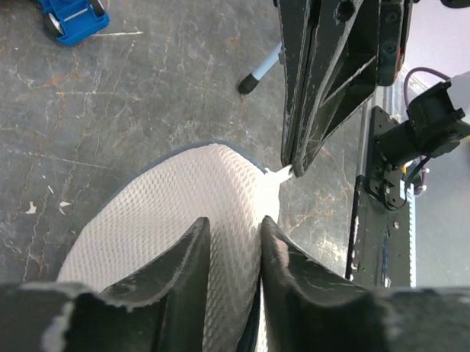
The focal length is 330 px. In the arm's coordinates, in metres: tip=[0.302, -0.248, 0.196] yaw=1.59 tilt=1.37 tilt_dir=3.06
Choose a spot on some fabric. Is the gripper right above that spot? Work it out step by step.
Fabric: at (207, 184)
Where the gripper would land: (234, 224)
Gap right in the picture ~ -0.010 m
Gap up in the picture ~ 0.022 m
Picture right, in the arm's axes = (cos(yaw), sin(yaw)) = (cos(1.59), sin(1.59)) = (-0.019, 1.000)
Picture up, in the arm's axes = (-sin(yaw), cos(yaw)) = (-1.000, -0.019)
Move = gap right * picture right + gap up * picture up = -0.010 * (-0.019, 1.000) + 0.022 * (-1.000, -0.019) = (-0.022, -0.010) m
Target = tip + move = (0.302, -0.248) + (-0.022, -0.010) = (0.280, -0.258) m
Distance to move = sqrt((-0.022)**2 + (-0.010)**2) = 0.024 m
Lined up (within 0.02 m)? 0.024 >= 0.02, so no
